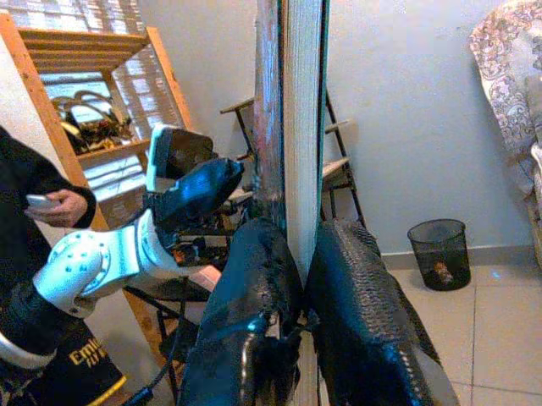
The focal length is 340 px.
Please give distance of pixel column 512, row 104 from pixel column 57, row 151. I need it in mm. 1471 millimetres or so.
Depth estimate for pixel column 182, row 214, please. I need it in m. Roughly 0.208 metres.
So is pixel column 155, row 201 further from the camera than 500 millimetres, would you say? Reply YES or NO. NO
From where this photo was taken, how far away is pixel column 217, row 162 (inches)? 7.8 inches.
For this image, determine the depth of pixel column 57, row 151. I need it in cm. The depth is 104.0 centimetres.
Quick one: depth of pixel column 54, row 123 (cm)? Approximately 105.7 centimetres.
